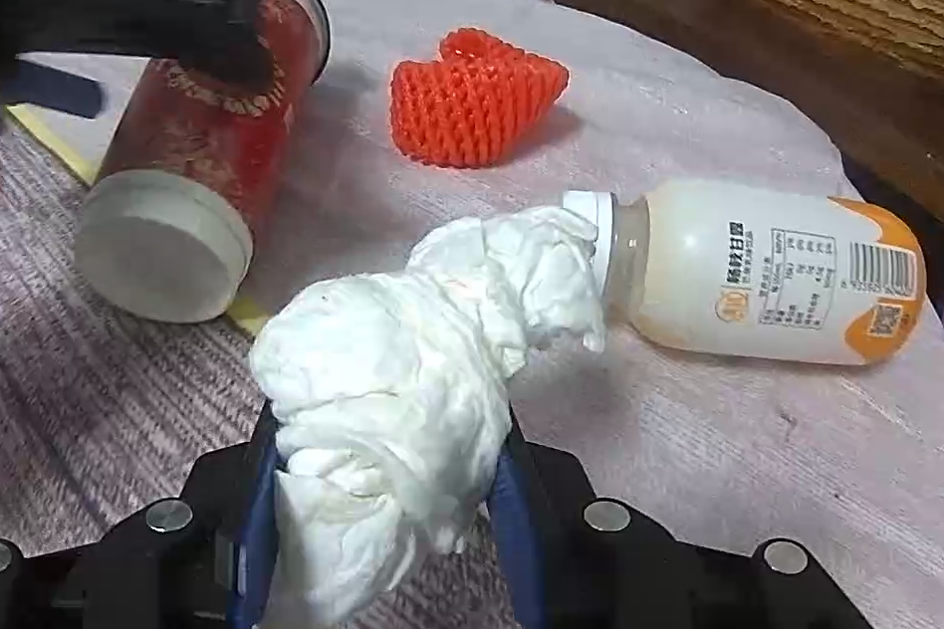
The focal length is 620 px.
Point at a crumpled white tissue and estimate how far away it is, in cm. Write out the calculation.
Position in the image: (416, 360)
Edges: (358, 275), (472, 528)
Span in pixels = sqrt((472 - 358)^2 + (528 - 275)^2) = 277 px
Actual span: about 5.6 cm
Depth = focal length * actual span / span in pixels = 620 * 5.6 / 277 = 12.5 cm
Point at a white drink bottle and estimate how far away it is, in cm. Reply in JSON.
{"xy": [765, 276], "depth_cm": 16.6}
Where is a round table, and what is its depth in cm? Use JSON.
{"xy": [735, 480], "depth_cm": 16.6}
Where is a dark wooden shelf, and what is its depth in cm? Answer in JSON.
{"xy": [685, 2], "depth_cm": 46.5}
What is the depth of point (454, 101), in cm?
26.9
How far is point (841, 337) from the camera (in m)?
0.165
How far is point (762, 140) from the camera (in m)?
0.295
